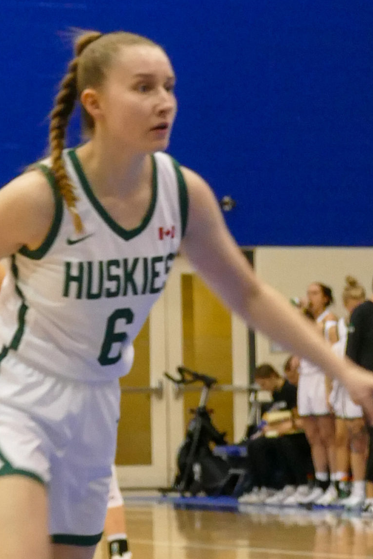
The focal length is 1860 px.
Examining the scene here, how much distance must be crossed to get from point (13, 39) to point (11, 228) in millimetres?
16671

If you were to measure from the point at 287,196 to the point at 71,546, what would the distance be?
17.2 m

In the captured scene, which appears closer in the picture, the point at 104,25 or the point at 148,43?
the point at 148,43

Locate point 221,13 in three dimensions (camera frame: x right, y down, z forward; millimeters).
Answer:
(377, -2929, 20768)

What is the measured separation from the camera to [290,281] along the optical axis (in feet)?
67.4

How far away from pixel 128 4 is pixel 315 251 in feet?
11.1

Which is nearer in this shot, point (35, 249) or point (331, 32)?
point (35, 249)

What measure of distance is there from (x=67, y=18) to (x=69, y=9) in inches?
6.0

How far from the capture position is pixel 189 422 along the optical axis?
19.9 meters

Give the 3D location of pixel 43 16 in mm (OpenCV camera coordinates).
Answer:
(-1535, -2823, 20093)

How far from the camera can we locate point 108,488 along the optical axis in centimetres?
362

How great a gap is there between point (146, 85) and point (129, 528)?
10.5 m

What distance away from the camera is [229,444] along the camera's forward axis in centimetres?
1996

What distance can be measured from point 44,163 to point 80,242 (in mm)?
203

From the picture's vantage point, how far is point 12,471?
3473 millimetres

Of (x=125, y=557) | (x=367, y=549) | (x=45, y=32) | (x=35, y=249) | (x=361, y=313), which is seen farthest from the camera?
(x=45, y=32)

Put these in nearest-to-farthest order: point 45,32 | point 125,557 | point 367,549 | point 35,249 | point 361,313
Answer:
1. point 35,249
2. point 125,557
3. point 367,549
4. point 361,313
5. point 45,32

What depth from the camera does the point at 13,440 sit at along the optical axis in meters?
3.51

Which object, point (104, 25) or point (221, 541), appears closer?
point (221, 541)

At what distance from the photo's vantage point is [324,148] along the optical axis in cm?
2100

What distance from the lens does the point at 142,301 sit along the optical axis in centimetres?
365

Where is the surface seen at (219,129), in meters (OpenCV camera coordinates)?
(0.36, -1.64, 20.61)

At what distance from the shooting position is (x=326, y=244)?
2080 centimetres
